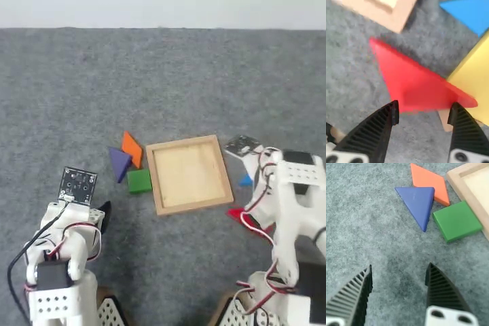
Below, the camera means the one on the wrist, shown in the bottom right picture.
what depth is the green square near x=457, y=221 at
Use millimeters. 155mm
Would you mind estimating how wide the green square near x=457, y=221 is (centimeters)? 3.7cm
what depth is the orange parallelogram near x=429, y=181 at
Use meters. 0.178m
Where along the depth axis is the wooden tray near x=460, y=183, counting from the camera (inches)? 6.7in
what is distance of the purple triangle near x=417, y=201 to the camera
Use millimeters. 170mm
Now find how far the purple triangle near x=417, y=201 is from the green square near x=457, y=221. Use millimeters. 47mm
